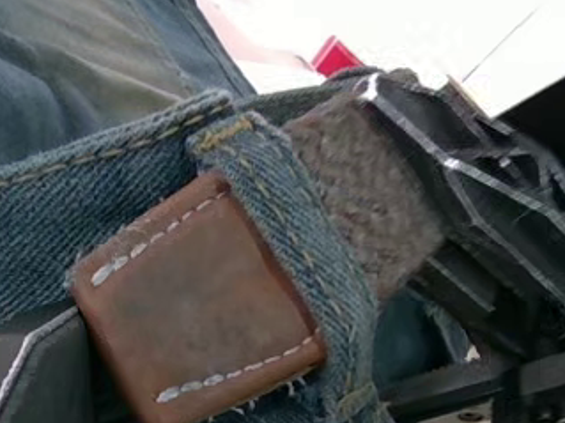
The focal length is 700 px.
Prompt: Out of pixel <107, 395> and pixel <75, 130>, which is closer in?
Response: pixel <107, 395>

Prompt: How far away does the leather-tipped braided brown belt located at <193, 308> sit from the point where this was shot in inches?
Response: 3.9 inches

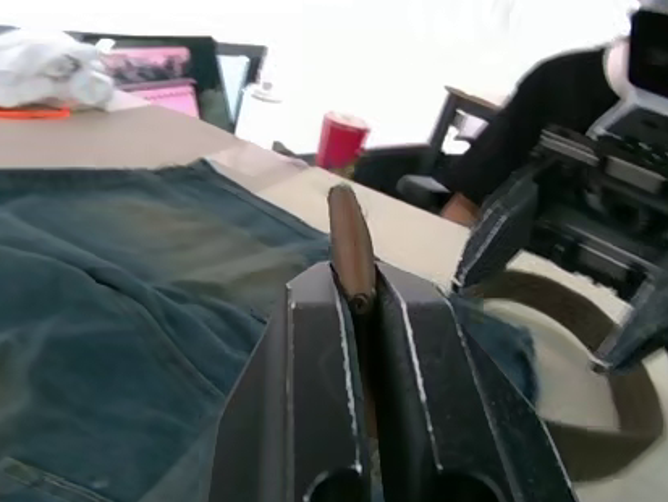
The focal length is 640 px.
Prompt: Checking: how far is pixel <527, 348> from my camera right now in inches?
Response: 16.0 inches

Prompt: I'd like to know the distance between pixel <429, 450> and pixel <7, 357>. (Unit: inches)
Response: 10.5 inches

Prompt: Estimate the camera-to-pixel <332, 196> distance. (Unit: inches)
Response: 4.0 inches

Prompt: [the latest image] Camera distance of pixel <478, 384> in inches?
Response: 2.7 inches

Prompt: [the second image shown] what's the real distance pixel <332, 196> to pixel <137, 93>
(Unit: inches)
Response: 36.4 inches

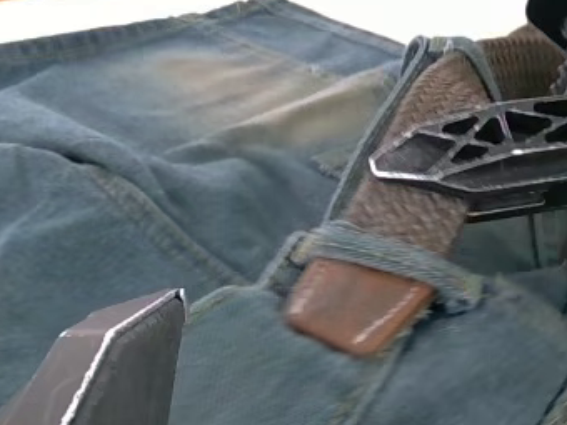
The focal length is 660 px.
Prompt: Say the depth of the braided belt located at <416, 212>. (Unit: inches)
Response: 7.2 inches

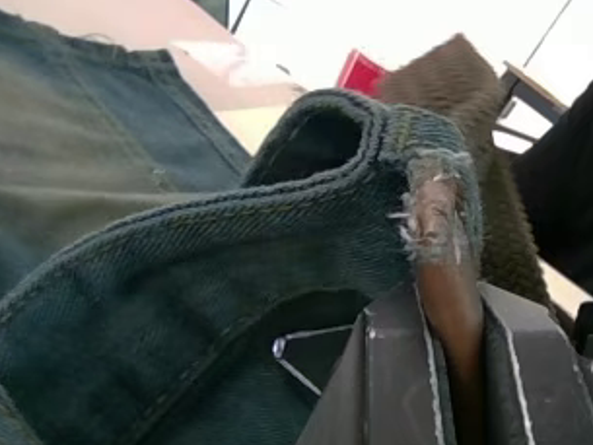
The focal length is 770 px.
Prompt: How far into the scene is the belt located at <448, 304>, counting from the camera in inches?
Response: 3.1 inches

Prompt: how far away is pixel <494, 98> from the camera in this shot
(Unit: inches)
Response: 6.0 inches

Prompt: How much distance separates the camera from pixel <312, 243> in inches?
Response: 4.4 inches

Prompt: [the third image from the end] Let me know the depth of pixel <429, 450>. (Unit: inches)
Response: 2.4 inches

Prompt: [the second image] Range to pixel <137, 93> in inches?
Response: 37.2 inches

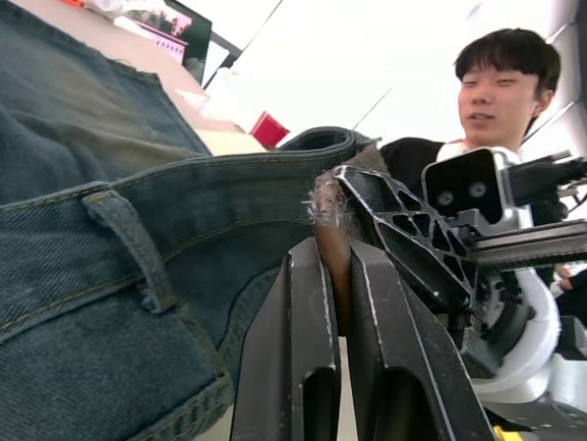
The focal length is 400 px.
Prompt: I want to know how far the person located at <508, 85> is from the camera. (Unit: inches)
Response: 32.0 inches

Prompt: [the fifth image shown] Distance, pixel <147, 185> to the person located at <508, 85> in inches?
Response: 34.0 inches

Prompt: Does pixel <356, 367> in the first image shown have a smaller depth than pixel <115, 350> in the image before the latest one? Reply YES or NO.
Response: YES

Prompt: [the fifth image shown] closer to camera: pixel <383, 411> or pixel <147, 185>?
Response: pixel <383, 411>

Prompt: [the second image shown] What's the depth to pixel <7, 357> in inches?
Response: 10.9 inches

